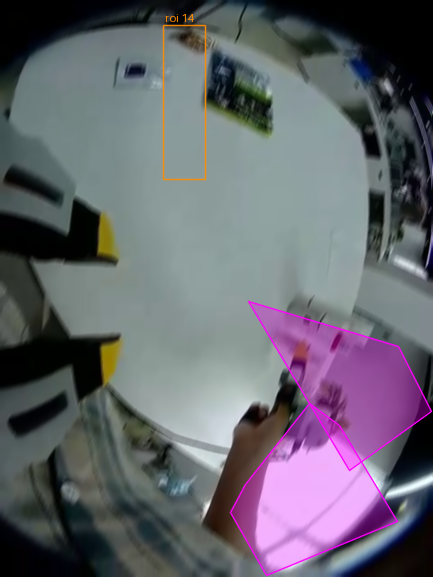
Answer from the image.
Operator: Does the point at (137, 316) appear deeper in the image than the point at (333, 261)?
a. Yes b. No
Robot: b. No
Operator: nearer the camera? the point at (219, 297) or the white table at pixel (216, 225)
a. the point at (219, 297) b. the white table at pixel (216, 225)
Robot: b. the white table at pixel (216, 225)
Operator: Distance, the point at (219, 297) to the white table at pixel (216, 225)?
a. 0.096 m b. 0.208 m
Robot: a. 0.096 m
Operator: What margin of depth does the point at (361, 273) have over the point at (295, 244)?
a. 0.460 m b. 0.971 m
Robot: a. 0.460 m
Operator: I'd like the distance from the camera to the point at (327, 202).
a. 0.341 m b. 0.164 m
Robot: a. 0.341 m
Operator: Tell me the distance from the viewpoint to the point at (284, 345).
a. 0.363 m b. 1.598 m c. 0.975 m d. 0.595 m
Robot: a. 0.363 m
